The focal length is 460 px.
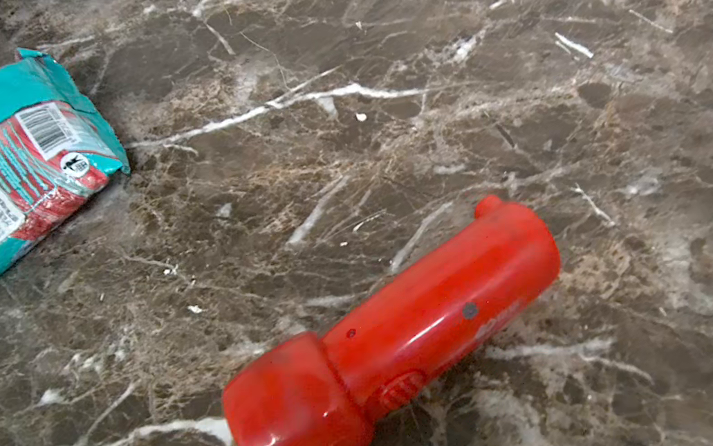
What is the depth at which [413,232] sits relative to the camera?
212mm

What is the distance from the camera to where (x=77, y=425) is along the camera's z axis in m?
0.222

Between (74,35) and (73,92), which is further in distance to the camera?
(74,35)

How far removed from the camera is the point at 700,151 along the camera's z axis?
0.596ft

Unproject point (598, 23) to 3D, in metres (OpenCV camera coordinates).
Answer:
(0.132, -0.102, 0.238)

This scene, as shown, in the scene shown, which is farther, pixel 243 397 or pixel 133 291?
pixel 133 291

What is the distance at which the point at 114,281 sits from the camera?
0.842 ft

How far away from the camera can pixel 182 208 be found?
26.7 centimetres

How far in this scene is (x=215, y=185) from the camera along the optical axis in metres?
0.268

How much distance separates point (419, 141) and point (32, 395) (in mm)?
205

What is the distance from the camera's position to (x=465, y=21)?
271 mm

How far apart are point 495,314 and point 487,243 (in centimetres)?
2.3

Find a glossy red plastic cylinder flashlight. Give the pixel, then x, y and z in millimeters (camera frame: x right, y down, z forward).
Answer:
[394,346], at (13, 38, 150)

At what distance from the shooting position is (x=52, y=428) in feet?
0.739

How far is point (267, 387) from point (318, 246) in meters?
0.086

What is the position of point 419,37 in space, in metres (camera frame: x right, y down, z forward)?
(0.039, -0.100, 0.277)

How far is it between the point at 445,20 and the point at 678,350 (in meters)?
0.212

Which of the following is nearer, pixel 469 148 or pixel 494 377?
pixel 494 377
